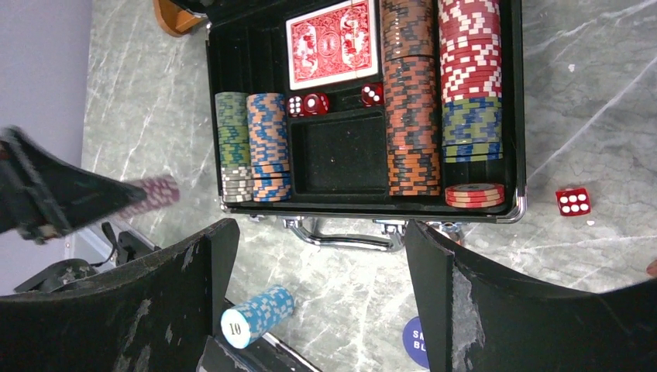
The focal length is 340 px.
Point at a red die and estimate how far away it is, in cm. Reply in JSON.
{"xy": [573, 201], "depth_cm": 22.3}
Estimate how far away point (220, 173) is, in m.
0.370
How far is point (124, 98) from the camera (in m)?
0.514
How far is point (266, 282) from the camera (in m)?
0.396
